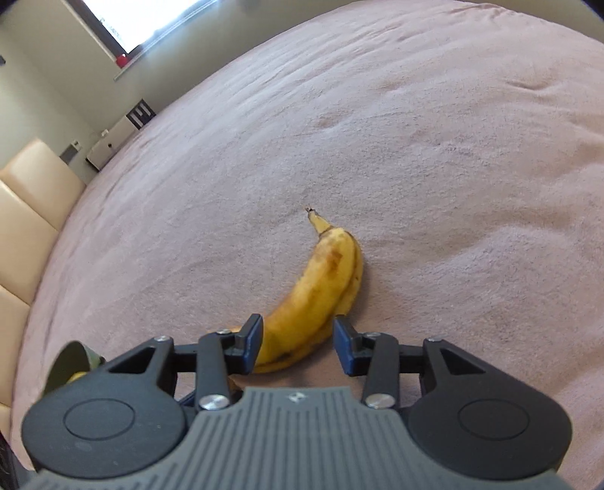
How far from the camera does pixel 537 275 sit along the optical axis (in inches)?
5.15

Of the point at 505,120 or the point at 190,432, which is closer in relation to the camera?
the point at 190,432

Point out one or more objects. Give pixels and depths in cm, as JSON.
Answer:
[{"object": "banana", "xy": [316, 298], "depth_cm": 17.2}]

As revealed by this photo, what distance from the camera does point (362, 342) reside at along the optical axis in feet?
0.34

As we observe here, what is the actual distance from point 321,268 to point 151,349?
119 mm

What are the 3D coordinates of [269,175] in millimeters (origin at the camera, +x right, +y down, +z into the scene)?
(-33, -94, 329)

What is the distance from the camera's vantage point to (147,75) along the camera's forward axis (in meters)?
1.60

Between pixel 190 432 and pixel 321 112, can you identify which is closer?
pixel 190 432

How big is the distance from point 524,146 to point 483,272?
13.8 cm

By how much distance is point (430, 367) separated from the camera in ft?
0.24

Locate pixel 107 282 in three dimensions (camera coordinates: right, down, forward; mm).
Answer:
(-347, 50, 431)

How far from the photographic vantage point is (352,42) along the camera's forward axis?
52.2 centimetres

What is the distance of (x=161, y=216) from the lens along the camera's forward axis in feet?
1.45

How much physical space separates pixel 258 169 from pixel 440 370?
1.087 ft

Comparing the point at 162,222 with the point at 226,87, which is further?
the point at 226,87

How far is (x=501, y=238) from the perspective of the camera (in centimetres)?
15.7

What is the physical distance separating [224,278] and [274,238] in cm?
6.4

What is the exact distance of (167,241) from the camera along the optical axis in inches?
14.95
